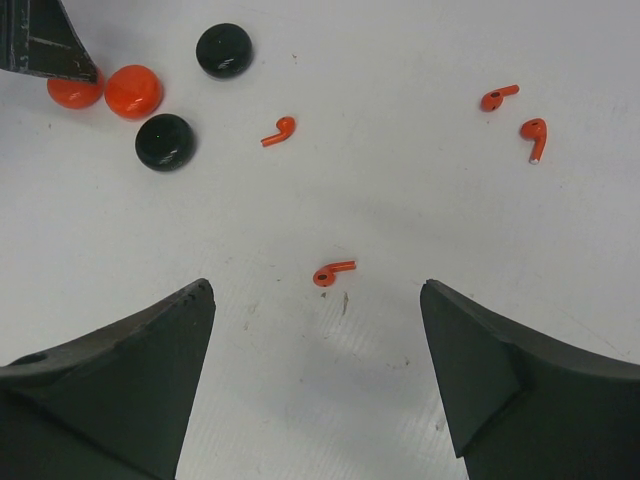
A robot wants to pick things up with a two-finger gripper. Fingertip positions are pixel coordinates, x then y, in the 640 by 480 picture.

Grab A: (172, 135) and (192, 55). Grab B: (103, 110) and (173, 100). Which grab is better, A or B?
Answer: B

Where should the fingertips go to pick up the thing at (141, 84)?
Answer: [[109, 124], [167, 71]]

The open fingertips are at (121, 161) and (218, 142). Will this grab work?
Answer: Yes

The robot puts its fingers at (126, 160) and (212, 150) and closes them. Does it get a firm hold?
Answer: Yes

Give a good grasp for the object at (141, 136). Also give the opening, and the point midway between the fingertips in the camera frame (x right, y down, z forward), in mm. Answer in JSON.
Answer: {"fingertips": [[138, 177], [198, 117]], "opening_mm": 71, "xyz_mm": [-128, -80, 325]}

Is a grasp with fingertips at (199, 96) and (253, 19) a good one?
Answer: Yes

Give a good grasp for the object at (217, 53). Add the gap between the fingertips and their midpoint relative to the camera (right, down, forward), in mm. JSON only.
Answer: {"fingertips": [[192, 76], [262, 37]], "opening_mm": 70, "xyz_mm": [-83, -163, 340]}

